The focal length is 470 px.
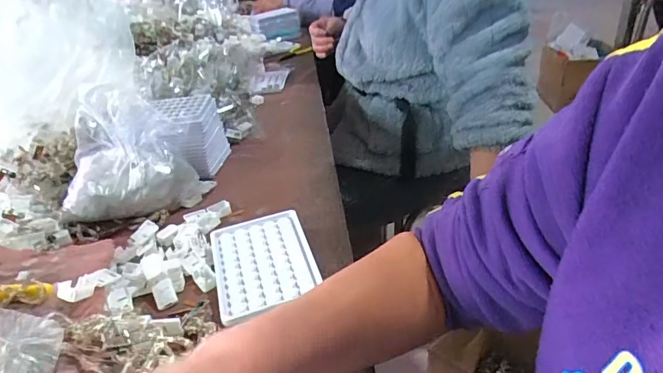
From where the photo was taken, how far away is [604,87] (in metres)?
0.237

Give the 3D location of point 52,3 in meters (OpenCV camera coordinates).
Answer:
(-0.405, -0.266, 0.684)

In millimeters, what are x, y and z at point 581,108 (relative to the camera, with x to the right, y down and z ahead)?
(130, -40, 244)

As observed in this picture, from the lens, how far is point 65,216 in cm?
57.5

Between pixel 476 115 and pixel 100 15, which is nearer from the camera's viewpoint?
pixel 100 15

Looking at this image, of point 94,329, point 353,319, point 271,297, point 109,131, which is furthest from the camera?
point 109,131

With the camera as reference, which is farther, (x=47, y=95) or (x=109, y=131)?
(x=47, y=95)

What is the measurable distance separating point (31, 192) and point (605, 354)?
0.670 meters

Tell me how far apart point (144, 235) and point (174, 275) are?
0.303 ft

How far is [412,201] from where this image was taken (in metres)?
1.039

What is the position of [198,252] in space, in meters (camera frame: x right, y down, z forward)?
(-0.143, 0.071, 0.508)

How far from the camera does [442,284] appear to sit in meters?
0.353

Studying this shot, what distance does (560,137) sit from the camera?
0.250 meters

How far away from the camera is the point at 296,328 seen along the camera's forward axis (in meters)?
0.290

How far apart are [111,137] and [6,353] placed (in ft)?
0.982

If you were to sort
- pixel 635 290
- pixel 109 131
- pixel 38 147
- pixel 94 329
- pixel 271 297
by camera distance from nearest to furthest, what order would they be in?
pixel 635 290, pixel 94 329, pixel 271 297, pixel 109 131, pixel 38 147

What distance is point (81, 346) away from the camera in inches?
14.40

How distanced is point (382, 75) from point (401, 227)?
13.86 inches

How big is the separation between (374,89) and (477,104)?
24.2cm

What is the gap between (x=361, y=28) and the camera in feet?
3.514

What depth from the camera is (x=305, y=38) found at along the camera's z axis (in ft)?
4.402

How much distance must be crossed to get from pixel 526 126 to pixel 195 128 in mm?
560

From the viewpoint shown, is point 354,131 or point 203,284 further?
point 354,131
